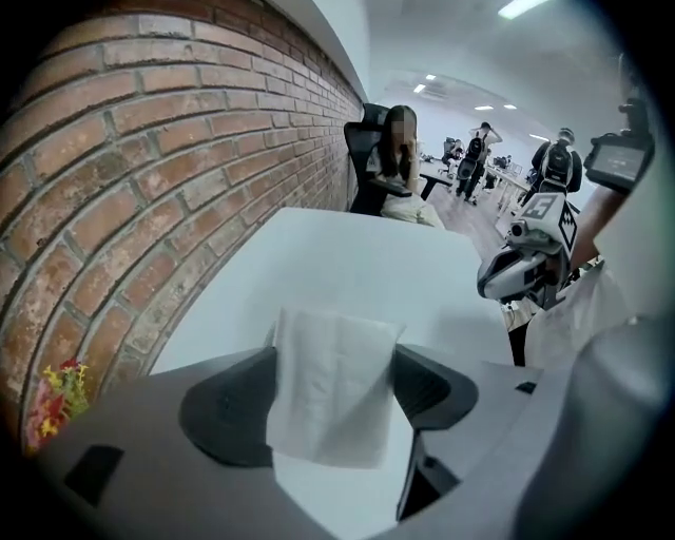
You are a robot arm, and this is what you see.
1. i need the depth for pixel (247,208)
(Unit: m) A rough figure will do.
0.37
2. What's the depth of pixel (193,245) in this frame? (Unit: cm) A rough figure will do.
24
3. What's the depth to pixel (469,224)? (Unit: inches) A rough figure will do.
76
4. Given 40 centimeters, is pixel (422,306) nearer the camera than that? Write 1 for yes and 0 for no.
1
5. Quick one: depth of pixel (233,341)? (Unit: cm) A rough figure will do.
21
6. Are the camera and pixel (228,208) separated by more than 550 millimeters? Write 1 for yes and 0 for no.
0
